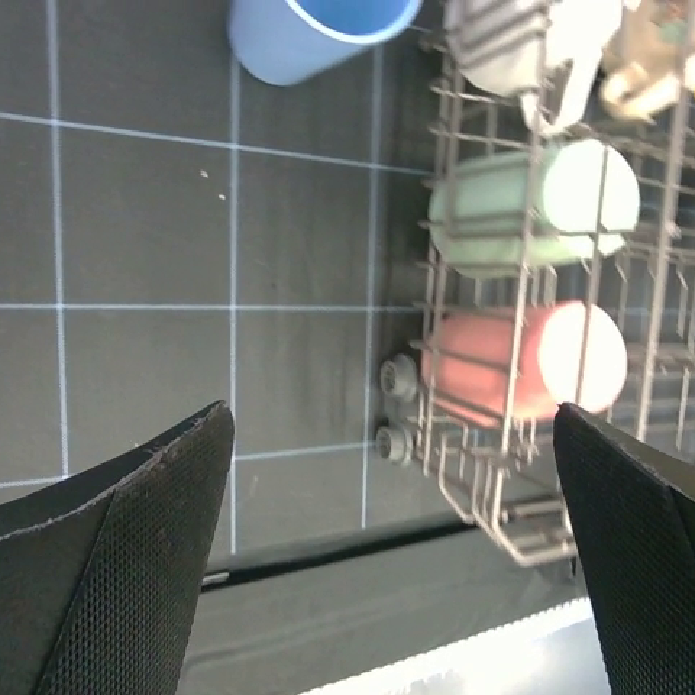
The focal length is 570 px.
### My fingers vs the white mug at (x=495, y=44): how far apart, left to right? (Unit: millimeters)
right by 61

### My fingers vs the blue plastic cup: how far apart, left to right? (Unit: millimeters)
left by 59

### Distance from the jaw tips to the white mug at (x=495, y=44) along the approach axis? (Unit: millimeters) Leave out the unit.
282

